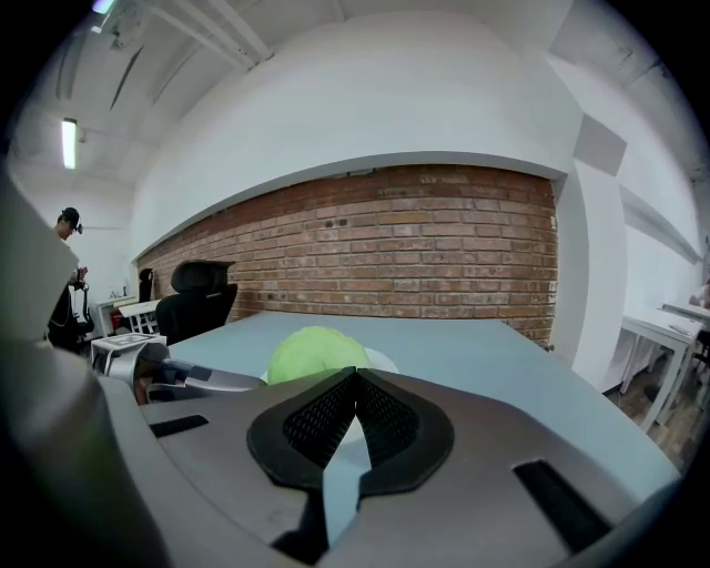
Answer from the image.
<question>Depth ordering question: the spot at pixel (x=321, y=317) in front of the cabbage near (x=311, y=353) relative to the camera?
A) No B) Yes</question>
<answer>A</answer>
